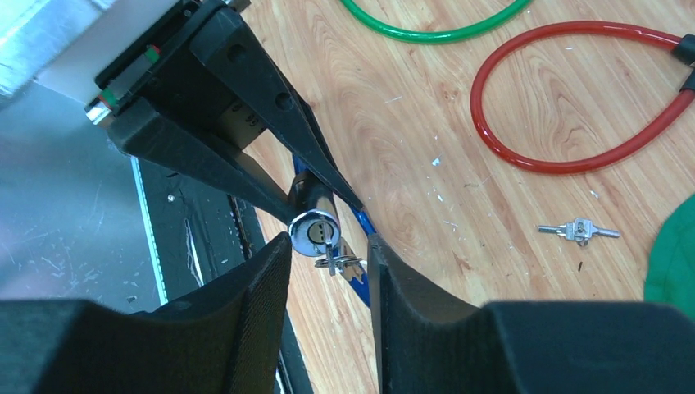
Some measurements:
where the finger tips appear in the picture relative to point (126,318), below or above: Above.
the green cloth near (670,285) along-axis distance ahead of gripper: 2.4 inches.
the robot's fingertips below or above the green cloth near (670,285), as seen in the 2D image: Above.
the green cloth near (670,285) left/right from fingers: 11.8 inches to the right.
